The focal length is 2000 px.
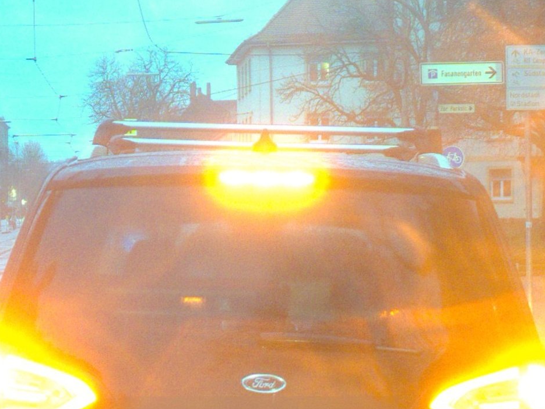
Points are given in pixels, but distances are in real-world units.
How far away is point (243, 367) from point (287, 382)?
0.12 meters

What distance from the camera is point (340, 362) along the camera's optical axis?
5177 mm

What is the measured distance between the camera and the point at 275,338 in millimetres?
5201

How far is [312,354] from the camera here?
517 centimetres

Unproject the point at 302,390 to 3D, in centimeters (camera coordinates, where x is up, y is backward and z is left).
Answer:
(-48, -516, -8)

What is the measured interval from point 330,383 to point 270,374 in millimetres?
158

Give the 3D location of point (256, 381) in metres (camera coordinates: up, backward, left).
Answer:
(-0.46, -5.18, 0.04)

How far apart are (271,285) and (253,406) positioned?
1.03 feet

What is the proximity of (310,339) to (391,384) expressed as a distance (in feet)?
0.79

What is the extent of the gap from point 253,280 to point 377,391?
1.42ft

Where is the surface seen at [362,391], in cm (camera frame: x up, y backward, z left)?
(-48, -516, -23)

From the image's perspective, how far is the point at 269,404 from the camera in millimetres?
5153

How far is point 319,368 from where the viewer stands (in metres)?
5.21

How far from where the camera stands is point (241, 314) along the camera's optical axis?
5.16m

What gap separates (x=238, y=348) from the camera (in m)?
5.19

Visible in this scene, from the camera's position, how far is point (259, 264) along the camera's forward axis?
17.2ft

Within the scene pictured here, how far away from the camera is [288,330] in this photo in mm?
5199

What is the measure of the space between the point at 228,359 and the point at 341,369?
0.98 ft
